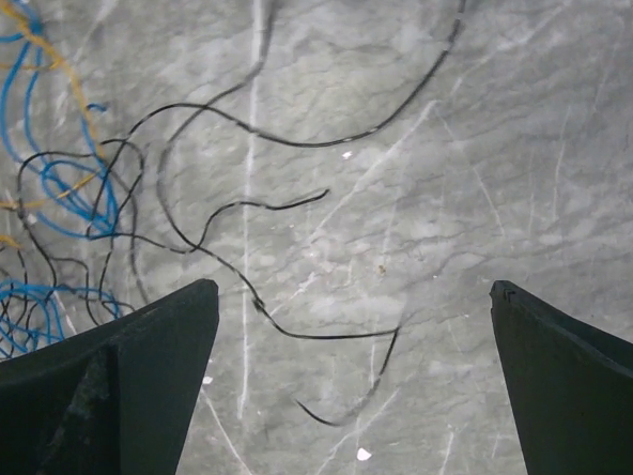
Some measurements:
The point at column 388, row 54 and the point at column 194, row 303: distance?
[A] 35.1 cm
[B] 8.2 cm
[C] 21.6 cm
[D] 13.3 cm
[D] 13.3 cm
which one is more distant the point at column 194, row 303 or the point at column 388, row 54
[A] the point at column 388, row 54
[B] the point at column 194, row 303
[A] the point at column 388, row 54
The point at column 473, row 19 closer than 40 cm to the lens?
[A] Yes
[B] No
[A] Yes
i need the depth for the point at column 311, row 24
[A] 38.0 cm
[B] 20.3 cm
[B] 20.3 cm
